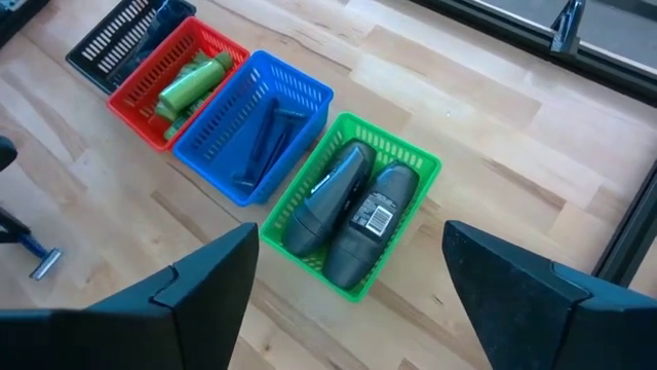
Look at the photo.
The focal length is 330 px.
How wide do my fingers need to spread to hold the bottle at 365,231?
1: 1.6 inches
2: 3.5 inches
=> 1
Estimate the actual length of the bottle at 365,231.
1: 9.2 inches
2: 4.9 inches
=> 2
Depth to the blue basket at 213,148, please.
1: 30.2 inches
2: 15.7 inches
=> 2
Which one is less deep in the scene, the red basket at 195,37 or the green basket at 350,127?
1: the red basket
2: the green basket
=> 2
